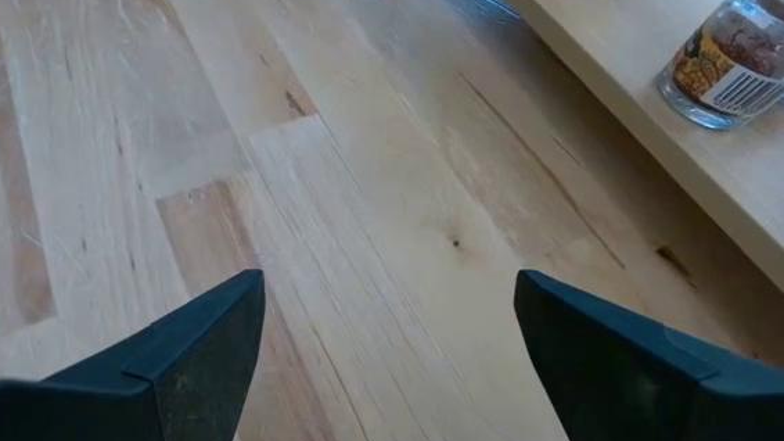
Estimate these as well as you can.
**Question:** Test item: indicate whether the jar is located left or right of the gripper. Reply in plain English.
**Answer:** The answer is right.

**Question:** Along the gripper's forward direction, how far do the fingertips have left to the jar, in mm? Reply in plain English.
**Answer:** Something like 86 millimeters.

